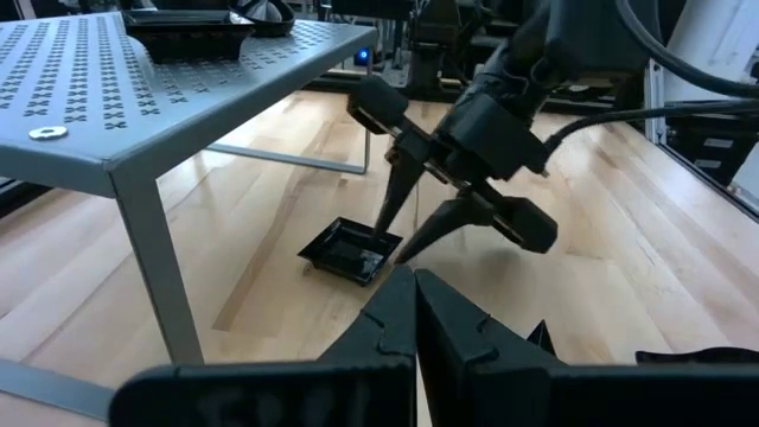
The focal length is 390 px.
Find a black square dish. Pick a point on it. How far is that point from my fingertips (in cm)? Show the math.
Where the fingertips would meet: pixel (418, 283), depth ≈ 11.0 cm
Black square dish: pixel (344, 253), depth ≈ 34.3 cm
Ahead = object depth − fingertip depth = 34.3 − 11.0 = 23.3 cm
Right of the fingertips ≈ -4.4 cm
Down from the fingertips ≈ 1.3 cm
Total distance = √(ahead² + right² + down²) = √(23.3² + (-4.4)² + 1.3²) = 23.7 cm
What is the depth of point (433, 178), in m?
0.494
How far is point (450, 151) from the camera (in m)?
0.300
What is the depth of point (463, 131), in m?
0.266
